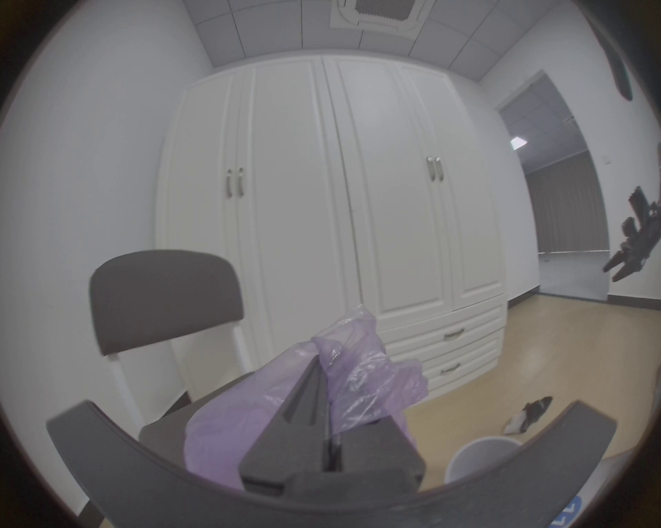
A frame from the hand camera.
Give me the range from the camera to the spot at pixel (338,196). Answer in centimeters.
It's roughly 60.1 cm from the lens.

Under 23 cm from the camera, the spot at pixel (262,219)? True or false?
false

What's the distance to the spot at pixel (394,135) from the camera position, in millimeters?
613 mm or so.

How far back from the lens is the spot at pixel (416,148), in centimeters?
Estimated at 62.2 cm.

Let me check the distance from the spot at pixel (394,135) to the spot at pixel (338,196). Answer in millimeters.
It comes to 376 mm.

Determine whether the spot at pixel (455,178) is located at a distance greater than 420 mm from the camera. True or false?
true

